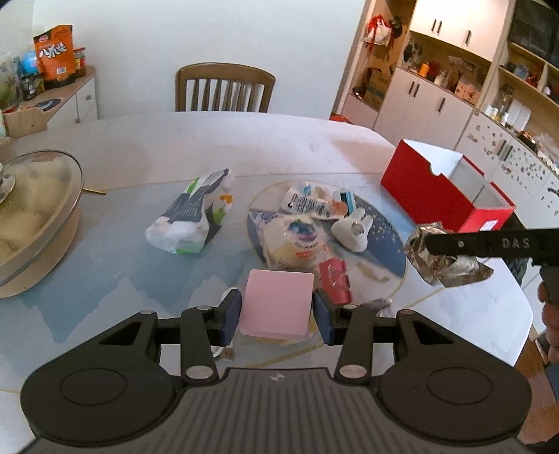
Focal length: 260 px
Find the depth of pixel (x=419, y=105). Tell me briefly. Looking through the camera, pixel (x=419, y=105) is about 202.2cm away.
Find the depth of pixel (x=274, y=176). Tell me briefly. Looking through the camera, pixel (x=274, y=176) is about 45.2cm away.
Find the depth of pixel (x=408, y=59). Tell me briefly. Looking through the camera, pixel (x=408, y=59) is about 207.7cm away.
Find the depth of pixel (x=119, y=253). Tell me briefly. Looking through the camera, pixel (x=119, y=253) is about 27.2cm away.
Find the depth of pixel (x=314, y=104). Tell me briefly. Looking through the camera, pixel (x=314, y=104) is about 139.6cm away.
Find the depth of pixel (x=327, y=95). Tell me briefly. Looking through the camera, pixel (x=327, y=95) is about 137.2cm away.
